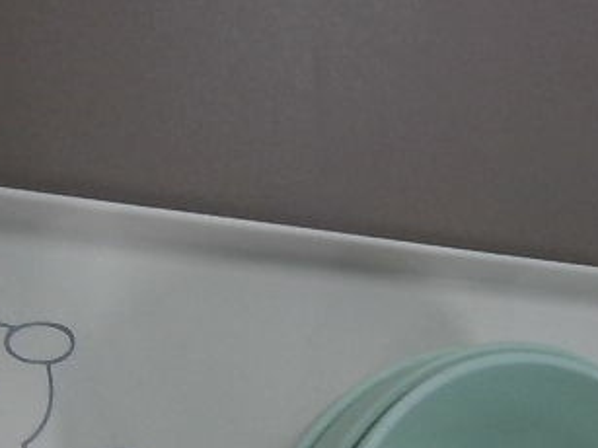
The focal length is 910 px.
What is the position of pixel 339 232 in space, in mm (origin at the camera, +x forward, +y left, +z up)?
(300, -14, -3)

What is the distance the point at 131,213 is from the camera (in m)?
0.272

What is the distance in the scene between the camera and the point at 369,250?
298mm

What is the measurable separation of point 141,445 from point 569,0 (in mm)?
227

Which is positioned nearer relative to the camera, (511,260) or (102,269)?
(102,269)

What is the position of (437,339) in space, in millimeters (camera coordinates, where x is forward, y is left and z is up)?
(303, -47, -39)

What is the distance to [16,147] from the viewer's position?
10.62 inches

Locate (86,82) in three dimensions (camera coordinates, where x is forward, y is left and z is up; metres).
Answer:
(0.280, 0.065, 0.043)

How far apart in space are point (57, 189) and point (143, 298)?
4.1 cm

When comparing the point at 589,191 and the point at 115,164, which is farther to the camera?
the point at 589,191

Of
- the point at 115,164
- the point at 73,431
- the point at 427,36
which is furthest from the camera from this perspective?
the point at 427,36

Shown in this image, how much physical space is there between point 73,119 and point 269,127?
6.2 centimetres

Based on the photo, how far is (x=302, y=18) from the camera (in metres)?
0.309

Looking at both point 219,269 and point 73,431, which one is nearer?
point 73,431

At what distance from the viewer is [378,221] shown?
30.5 cm

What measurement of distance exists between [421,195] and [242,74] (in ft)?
0.240

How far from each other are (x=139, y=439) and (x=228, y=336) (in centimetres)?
4.1

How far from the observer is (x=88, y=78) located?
11.05 inches

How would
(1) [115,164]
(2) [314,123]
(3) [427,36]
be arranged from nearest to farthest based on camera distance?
(1) [115,164]
(2) [314,123]
(3) [427,36]

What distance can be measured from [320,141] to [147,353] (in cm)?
9.1

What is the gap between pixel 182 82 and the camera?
0.954ft

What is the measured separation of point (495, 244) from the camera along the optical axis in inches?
12.56

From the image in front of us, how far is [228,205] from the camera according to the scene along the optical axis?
0.946 ft
